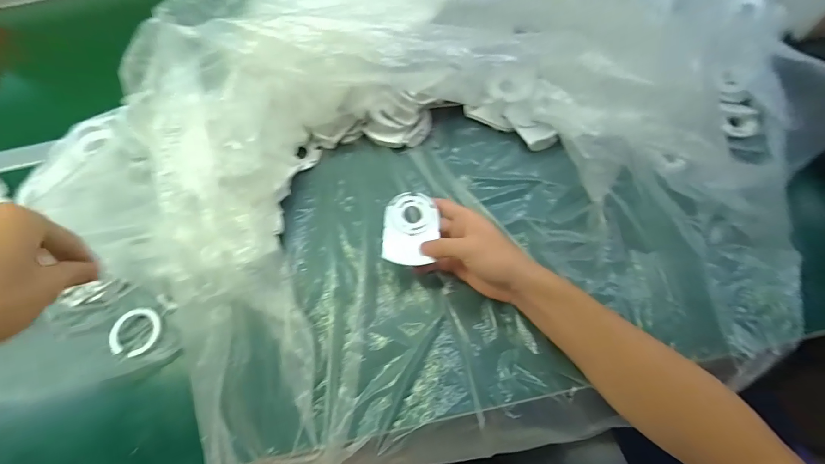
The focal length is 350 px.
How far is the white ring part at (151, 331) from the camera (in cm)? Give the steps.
Edge pixels: (109, 332), (161, 332)
Physical size ≈ 5.9 cm
Apparent size = 161 - 109 = 52 px
Distance = focal length * physical size / apparent size = 350 * 5.9 / 52 = 39.7 cm
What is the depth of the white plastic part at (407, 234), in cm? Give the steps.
Edge pixels: (411, 192), (411, 266)
Physical size ≈ 8.0 cm
Apparent size = 266 - 192 = 74 px
Distance = focal length * physical size / apparent size = 350 * 8.0 / 74 = 37.8 cm
